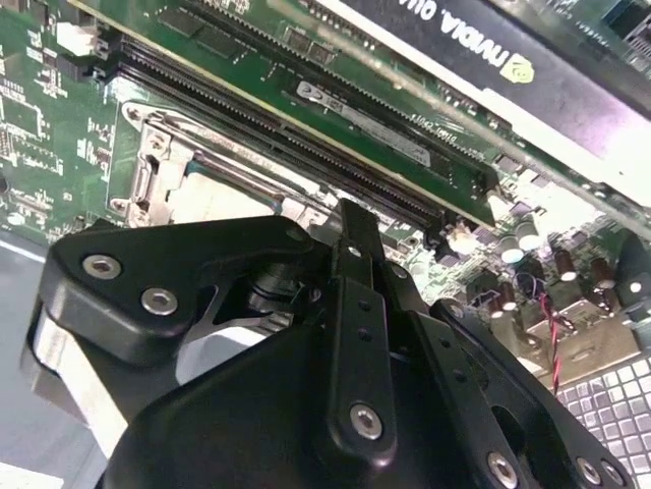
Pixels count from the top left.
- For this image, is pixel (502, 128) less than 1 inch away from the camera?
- No
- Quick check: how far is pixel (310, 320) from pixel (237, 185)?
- 3.4 inches
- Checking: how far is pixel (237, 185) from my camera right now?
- 6.6 inches
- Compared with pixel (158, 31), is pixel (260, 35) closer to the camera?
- No
